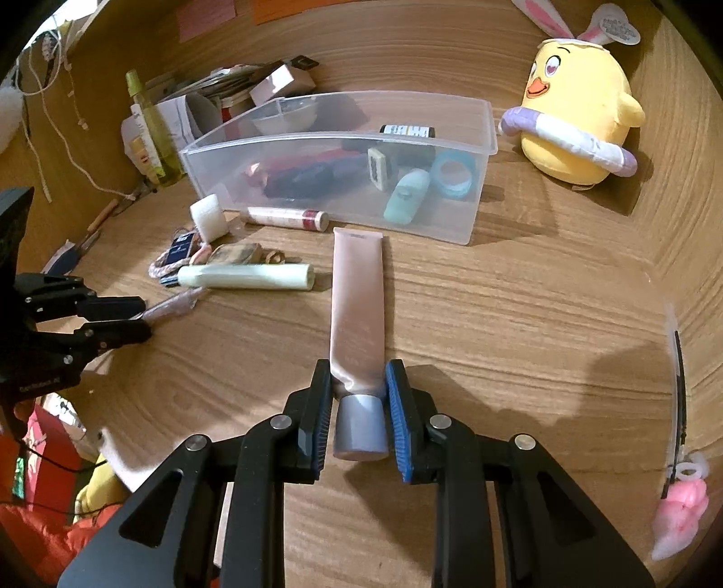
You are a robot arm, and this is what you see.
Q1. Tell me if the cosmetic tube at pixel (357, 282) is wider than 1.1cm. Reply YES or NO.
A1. YES

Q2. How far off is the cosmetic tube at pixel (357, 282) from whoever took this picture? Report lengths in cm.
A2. 15.1cm

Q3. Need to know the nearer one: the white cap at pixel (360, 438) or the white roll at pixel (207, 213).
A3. the white cap

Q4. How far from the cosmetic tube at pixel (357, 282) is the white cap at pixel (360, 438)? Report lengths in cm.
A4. 8.3cm

